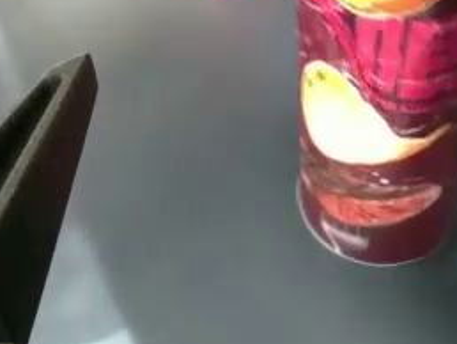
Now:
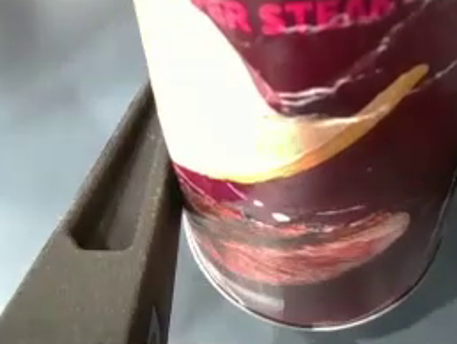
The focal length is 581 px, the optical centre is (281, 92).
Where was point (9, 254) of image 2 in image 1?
out of view
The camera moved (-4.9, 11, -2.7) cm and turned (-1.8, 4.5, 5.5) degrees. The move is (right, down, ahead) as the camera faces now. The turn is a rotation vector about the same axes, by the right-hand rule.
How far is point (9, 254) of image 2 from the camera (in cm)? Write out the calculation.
Match in image 1: out of view, so can't triangulate
Depth by eye ≈ 19.3 cm
